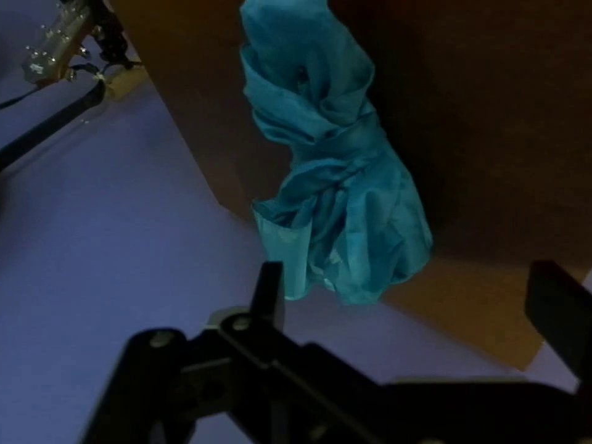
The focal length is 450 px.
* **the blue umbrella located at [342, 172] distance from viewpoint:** 23cm.
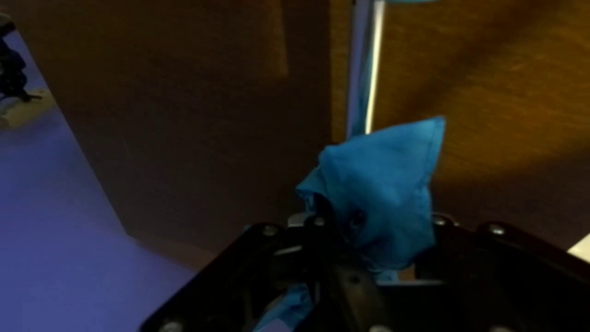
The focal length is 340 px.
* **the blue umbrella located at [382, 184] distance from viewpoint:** 13cm.
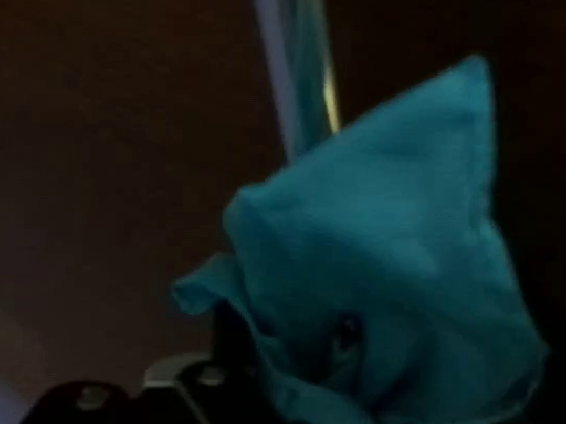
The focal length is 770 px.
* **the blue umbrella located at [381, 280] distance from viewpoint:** 13cm.
